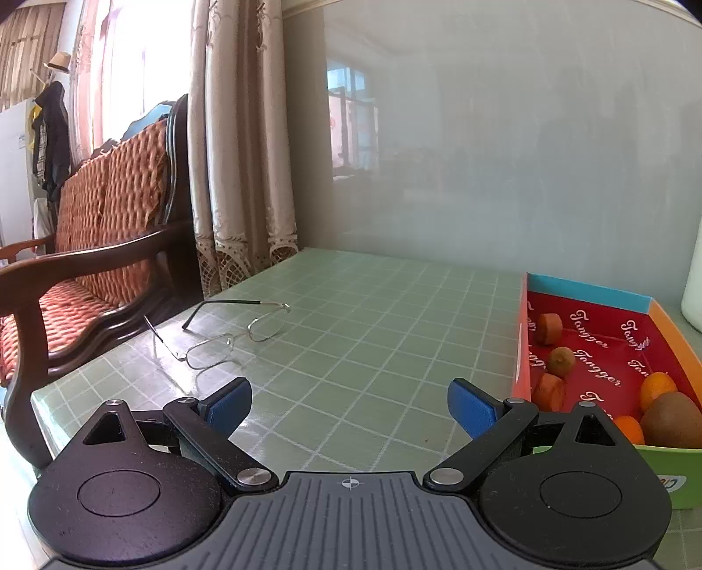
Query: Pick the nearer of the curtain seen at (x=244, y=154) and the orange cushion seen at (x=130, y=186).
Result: The curtain.
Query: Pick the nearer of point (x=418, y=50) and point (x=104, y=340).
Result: Point (x=418, y=50).
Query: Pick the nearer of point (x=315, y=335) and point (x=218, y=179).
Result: Point (x=315, y=335).
